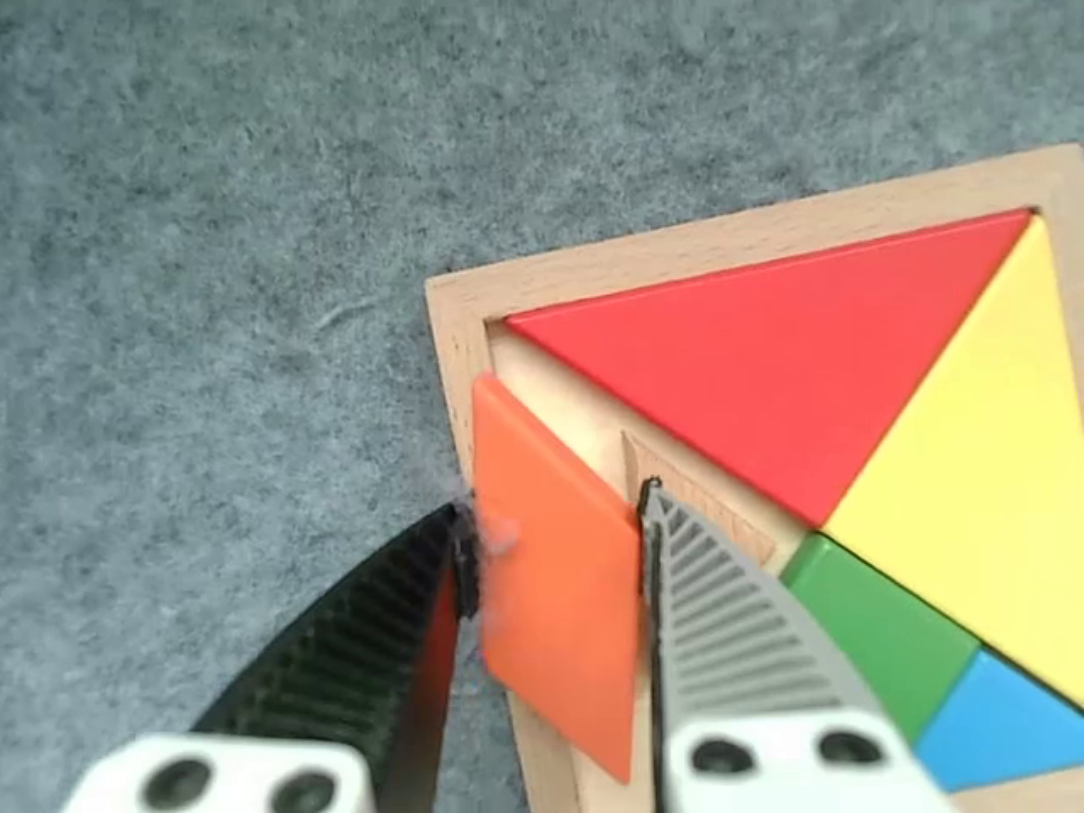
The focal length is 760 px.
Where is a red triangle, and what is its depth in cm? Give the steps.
Location: (798, 371)
Opposite edges: (765, 264), (819, 524)
Apparent size = sqrt((819 - 765)**2 + (524 - 264)**2) = 266 px
Physical size ~ 4.7 cm
Depth = focal length * physical size / apparent size = 760 * 4.7 / 266 = 13.4 cm
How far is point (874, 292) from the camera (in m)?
0.136
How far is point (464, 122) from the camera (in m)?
0.146
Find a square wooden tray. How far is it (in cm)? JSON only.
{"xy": [712, 251], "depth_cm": 13.7}
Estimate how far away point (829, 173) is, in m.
0.145
